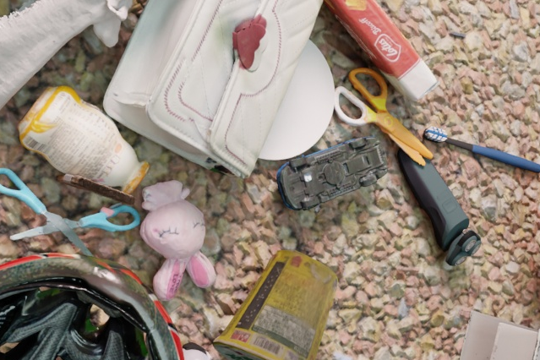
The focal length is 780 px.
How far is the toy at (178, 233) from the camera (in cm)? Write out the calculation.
Opposite edges: (147, 186), (174, 296)
True span across the line of sight ≈ 10.3 cm
Apparent span = √((174 − 147)² + (296 − 186)²) = 113 px
Depth = focal length × true span ÷ apparent span = 780 × 10.3 ÷ 113 = 71.1 cm
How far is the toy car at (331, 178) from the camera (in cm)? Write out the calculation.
Opposite edges: (278, 190), (384, 155)
True span across the line of sight ≈ 11.2 cm
Apparent span = √((384 − 278)² + (190 − 155)²) = 112 px
Depth = focal length × true span ÷ apparent span = 780 × 11.2 ÷ 112 = 78.0 cm
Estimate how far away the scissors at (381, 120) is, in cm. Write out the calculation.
Opposite edges: (334, 101), (433, 157)
True span across the line of sight ≈ 11.8 cm
Apparent span = √((433 − 334)² + (157 − 101)²) = 114 px
Depth = focal length × true span ÷ apparent span = 780 × 11.8 ÷ 114 = 80.7 cm
